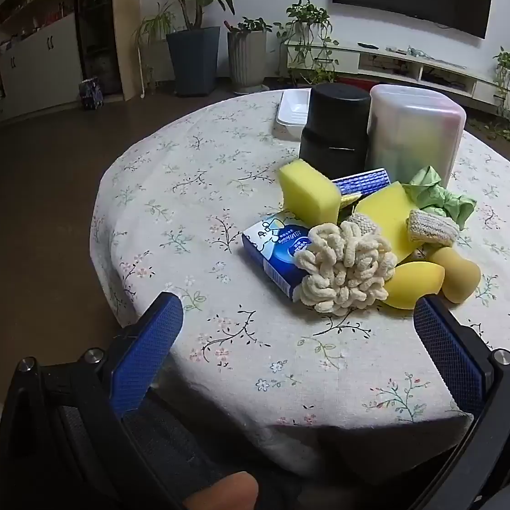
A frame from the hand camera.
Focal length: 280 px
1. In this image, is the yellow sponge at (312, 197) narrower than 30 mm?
no
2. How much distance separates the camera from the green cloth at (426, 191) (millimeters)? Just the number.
250
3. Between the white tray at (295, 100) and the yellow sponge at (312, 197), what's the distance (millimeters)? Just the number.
342
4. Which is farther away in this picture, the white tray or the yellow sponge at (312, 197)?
white tray
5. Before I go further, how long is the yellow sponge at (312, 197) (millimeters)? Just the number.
64
